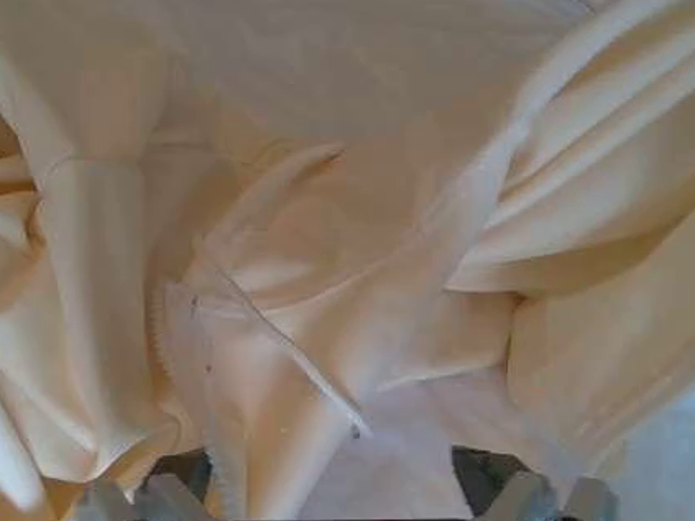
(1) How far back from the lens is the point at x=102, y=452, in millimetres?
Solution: 206 mm
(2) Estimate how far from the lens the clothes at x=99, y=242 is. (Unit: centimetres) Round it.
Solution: 23 cm
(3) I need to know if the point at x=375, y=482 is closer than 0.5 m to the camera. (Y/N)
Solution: Y
